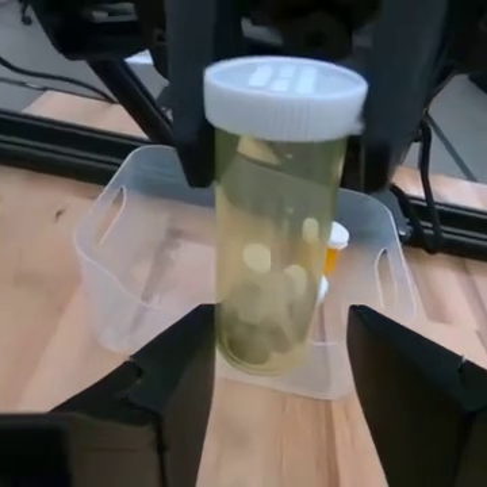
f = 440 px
> Is the separation between the white cap at (x=280, y=99) and the tool tip below 3 centimetres? Write 1 for yes and 0 for no.
0
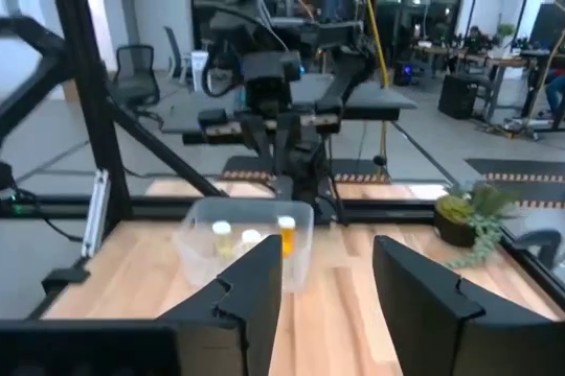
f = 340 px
> Is the separation between the small medicine bottle at (x=287, y=222) and the tool tip below 89 centimetres? Write 1 for yes and 0 for no.
1
